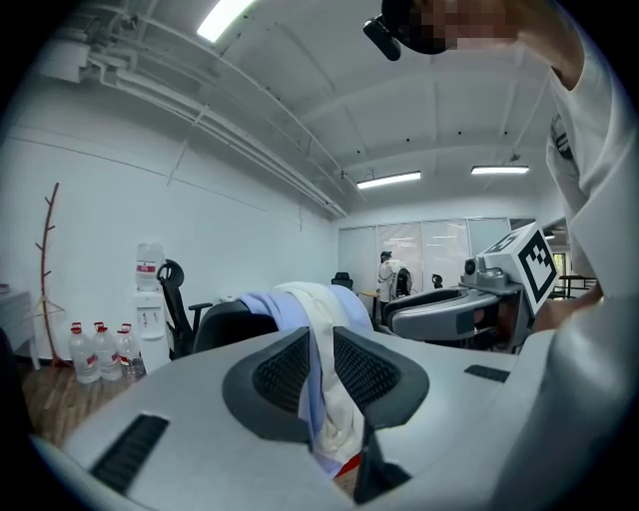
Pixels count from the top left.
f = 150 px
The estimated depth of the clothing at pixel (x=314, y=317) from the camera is 15 cm.
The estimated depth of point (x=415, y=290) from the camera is 297 cm.
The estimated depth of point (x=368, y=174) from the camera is 332 cm.
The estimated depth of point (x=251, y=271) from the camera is 217 cm.
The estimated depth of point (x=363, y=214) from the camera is 381 cm.
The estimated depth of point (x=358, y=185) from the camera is 269 cm.
